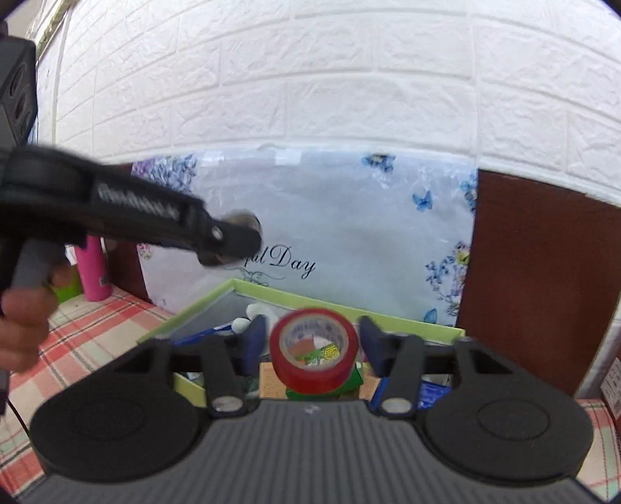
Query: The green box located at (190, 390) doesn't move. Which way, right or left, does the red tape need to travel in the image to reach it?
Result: left
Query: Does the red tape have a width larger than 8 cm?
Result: no
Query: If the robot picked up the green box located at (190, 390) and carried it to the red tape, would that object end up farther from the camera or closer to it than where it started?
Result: closer
